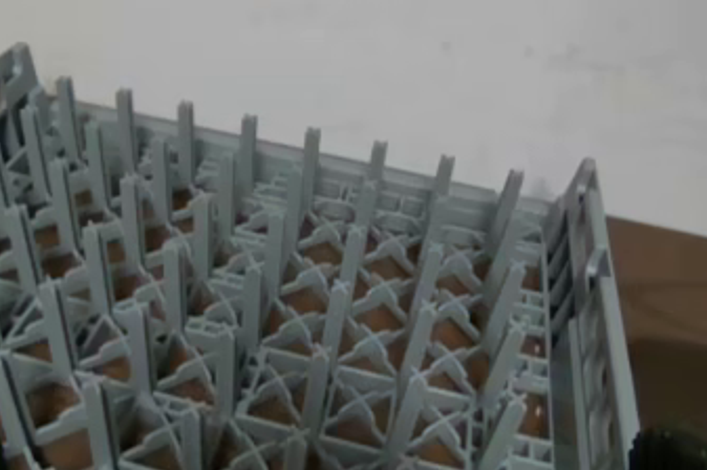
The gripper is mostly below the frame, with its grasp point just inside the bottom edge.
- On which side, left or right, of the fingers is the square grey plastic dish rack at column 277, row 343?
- Pretty sure it's left.
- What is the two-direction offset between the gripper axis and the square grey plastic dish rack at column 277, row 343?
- It's 2.2 centimeters to the left and 20.7 centimeters down in the gripper's frame.
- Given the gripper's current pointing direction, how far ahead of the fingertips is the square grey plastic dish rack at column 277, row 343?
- 30.9 centimeters in the pointing direction.
